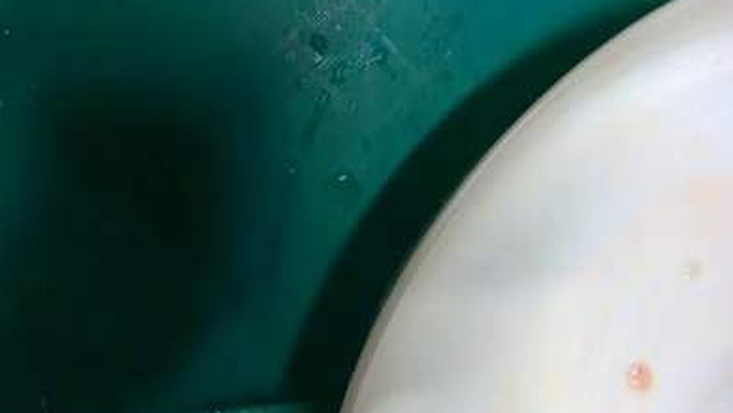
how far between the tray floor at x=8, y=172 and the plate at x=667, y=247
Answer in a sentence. It's about 11.5 centimeters.
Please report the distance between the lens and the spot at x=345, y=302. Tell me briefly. 10.6 centimeters, roughly.
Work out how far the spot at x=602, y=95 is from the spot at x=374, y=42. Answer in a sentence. They're about 4.1 centimeters apart.
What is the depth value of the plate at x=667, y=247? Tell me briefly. Around 11.8 centimeters.
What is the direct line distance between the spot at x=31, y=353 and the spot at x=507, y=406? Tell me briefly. Roughly 8.3 centimeters in a straight line.
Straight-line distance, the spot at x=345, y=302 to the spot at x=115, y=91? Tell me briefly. Approximately 5.1 centimeters.
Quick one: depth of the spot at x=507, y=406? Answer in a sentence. The spot at x=507, y=406 sits about 11.3 centimeters away.
